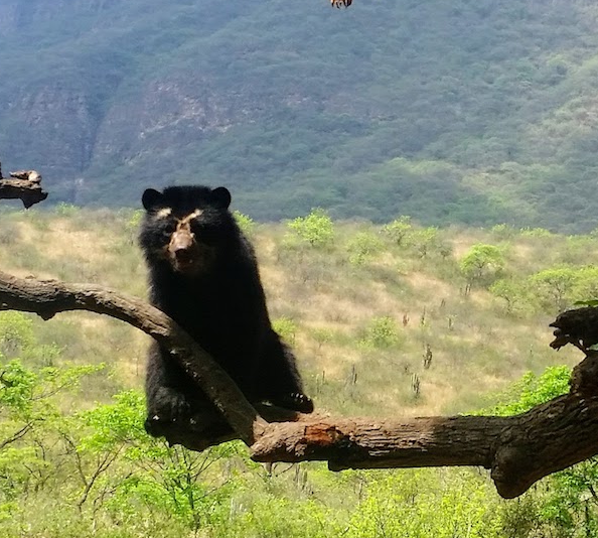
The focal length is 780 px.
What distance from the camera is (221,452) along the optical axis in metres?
14.6

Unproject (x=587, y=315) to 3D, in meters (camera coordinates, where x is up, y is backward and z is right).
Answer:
(-0.12, -2.10, 0.77)

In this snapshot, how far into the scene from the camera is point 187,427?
3494 mm

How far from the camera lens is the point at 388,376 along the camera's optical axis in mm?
32485

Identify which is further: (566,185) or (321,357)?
(566,185)

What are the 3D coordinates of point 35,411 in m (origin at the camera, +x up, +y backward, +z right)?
(-2.79, -15.33, -5.16)

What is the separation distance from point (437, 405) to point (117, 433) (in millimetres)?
17454

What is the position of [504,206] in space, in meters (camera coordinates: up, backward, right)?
(5.82, -72.68, 19.04)

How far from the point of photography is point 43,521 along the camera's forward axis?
45.7 feet

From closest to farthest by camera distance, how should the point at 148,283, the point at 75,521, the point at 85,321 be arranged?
the point at 148,283
the point at 75,521
the point at 85,321

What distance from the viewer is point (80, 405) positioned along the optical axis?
25.0 m

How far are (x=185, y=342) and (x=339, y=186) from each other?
77.5 meters

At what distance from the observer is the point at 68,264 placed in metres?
38.5

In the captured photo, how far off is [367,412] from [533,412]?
26.7 meters

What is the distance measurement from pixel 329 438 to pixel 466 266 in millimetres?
42185

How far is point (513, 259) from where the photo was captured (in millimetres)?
46696

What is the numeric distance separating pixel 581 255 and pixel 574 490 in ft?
114

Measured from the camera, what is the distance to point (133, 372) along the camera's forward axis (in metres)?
29.0

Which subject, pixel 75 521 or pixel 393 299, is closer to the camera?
pixel 75 521

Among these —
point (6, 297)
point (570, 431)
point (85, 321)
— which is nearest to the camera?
point (570, 431)

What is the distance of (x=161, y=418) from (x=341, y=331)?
3325 cm

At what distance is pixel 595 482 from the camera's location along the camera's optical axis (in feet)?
44.3

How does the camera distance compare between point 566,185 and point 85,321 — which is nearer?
point 85,321
